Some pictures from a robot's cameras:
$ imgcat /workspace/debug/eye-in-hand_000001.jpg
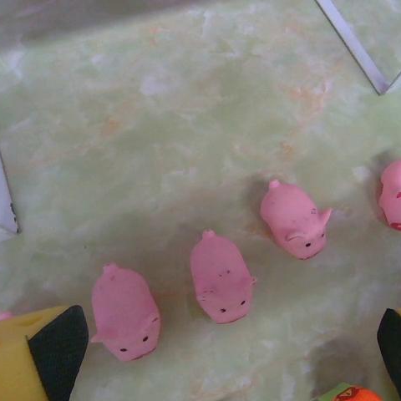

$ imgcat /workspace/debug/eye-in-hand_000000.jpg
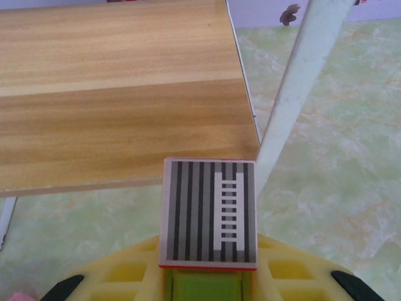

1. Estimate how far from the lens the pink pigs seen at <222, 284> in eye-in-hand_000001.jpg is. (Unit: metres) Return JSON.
{"estimate_m": 0.170}
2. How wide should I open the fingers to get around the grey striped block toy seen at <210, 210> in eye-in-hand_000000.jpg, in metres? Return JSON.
{"estimate_m": 0.025}
